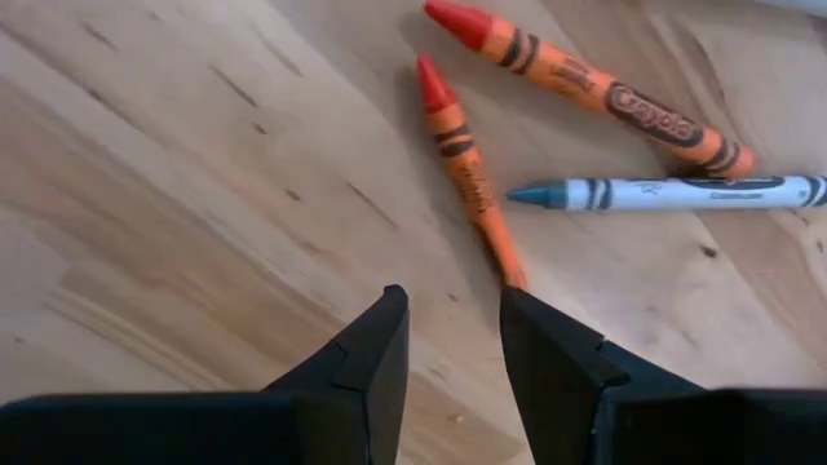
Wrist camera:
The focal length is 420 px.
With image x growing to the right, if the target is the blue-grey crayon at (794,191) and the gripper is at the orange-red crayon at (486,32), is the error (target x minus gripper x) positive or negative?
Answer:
positive
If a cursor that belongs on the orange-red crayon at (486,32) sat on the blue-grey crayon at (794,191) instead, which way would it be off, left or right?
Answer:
right
